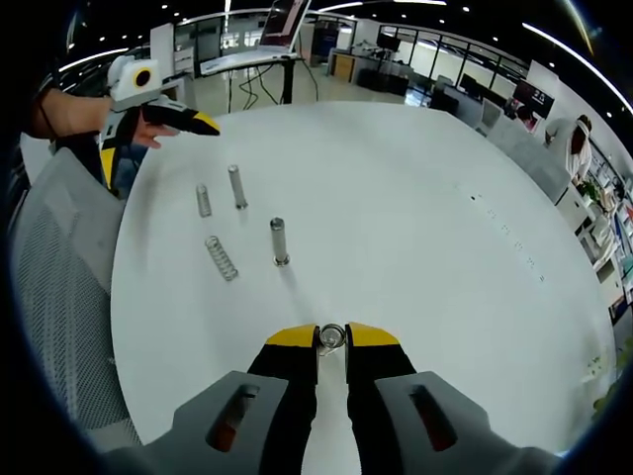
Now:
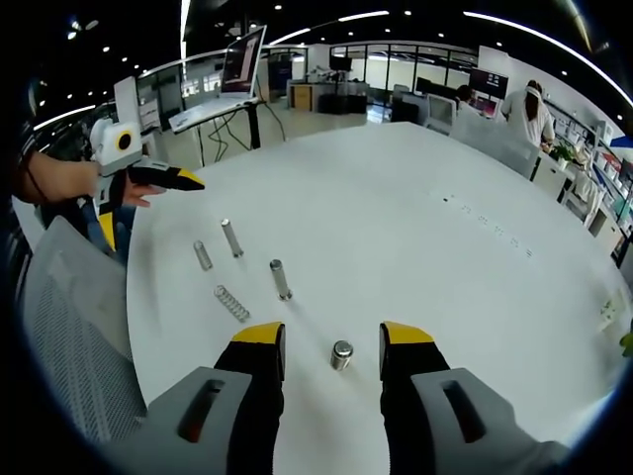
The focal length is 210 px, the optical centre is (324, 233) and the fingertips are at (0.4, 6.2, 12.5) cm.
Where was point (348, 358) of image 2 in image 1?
[335, 348]
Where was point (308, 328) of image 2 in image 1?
[298, 301]
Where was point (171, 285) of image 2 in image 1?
[164, 228]
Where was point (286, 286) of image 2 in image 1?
[284, 250]
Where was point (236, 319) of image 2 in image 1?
[221, 277]
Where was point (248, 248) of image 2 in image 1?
[253, 201]
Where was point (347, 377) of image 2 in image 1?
[328, 365]
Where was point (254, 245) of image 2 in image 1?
[260, 199]
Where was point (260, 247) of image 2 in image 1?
[266, 202]
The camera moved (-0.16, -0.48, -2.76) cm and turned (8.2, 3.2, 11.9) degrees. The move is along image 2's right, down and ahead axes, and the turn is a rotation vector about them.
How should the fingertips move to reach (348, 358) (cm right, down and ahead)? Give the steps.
Same point in image 1: (335, 348)
Lens distortion: too large to triangulate
Estimated depth ≈ 15.1 cm
Right of the camera ≈ 2.0 cm
Down from the camera ≈ 10.4 cm
Offset = (right, down, depth) − fingertips = (2.0, 10.4, 15.1) − (0.4, 6.2, 12.5) = (1.6, 4.2, 2.6) cm
Would closing now pinch that exact spot? no
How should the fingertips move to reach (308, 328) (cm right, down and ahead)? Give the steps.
Same point in image 1: (298, 301)
Lens distortion: too large to triangulate
Estimated depth ≈ 20.0 cm
Right of the camera ≈ -1.7 cm
Down from the camera ≈ 9.7 cm
Offset = (right, down, depth) − fingertips = (-1.7, 9.7, 20.0) − (0.4, 6.2, 12.5) = (-2.1, 3.5, 7.5) cm
Would closing now pinch that exact spot? no
